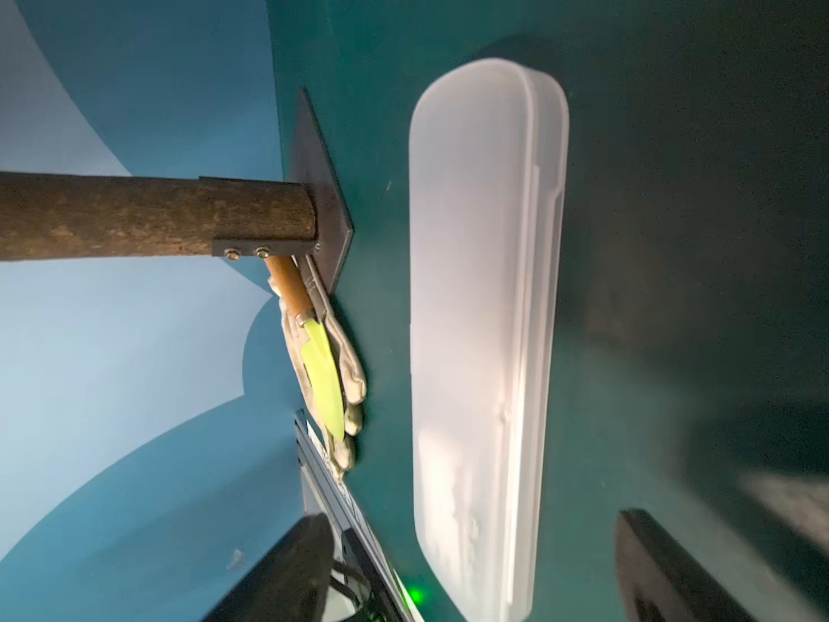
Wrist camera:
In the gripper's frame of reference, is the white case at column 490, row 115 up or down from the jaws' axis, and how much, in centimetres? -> up 8.8
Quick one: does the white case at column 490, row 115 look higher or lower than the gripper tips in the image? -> higher
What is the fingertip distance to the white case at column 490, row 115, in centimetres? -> 11.8
